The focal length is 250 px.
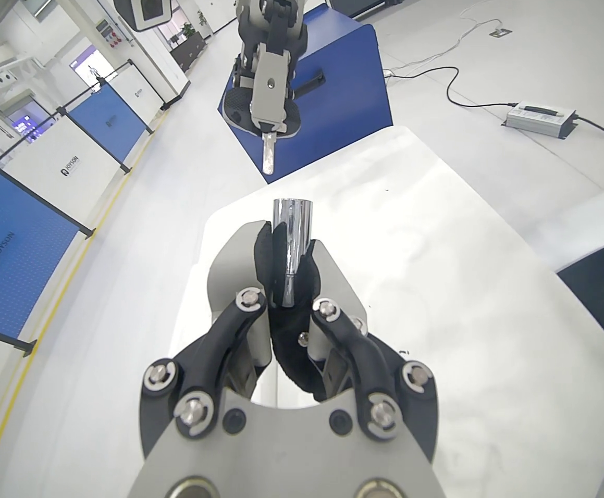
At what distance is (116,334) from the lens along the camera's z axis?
1.575m

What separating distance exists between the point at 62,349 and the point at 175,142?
9.956ft

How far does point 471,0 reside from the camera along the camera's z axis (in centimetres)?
231.9

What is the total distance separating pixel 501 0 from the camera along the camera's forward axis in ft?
6.874

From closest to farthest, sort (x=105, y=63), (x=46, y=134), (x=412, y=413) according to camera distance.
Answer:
1. (x=412, y=413)
2. (x=46, y=134)
3. (x=105, y=63)

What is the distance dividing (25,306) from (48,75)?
4586 millimetres

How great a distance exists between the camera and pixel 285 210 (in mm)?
122

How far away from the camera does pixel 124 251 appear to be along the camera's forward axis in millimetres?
2234

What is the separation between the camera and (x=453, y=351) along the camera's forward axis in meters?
0.303

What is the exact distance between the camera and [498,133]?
1262 mm

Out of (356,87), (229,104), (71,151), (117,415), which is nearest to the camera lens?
(229,104)

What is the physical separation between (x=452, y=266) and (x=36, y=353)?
3.063m

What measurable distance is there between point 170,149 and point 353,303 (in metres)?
4.210

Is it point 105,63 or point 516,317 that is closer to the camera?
point 516,317

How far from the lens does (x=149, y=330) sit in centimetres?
146.0

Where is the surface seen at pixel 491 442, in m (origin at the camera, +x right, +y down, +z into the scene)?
(0.191, 0.195, 0.242)

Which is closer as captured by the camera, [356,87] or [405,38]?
[356,87]

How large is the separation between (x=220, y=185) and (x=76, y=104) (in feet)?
11.146

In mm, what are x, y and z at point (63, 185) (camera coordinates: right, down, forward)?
(-2947, -782, 2802)

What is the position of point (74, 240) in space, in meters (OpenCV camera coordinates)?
(-2.730, -0.102, 2.763)

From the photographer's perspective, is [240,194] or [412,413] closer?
[412,413]

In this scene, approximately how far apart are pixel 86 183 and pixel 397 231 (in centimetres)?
418.3

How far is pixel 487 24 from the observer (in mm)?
1944
